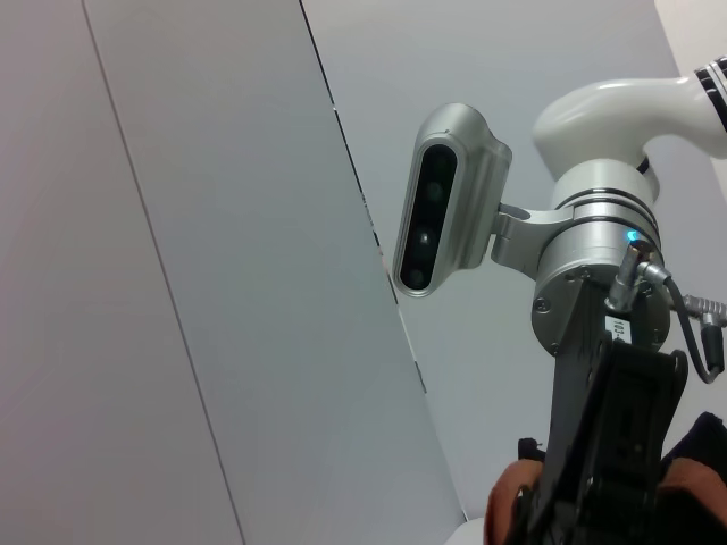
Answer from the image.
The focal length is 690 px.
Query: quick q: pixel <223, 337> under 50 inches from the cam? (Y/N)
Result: Y
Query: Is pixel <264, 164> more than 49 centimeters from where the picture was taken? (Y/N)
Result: Y
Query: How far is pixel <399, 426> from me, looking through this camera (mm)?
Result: 829 millimeters
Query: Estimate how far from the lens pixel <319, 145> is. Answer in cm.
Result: 89.1 centimeters
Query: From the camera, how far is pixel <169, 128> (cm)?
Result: 63.5 centimeters
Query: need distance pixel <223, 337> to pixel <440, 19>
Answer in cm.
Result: 51.9 centimeters
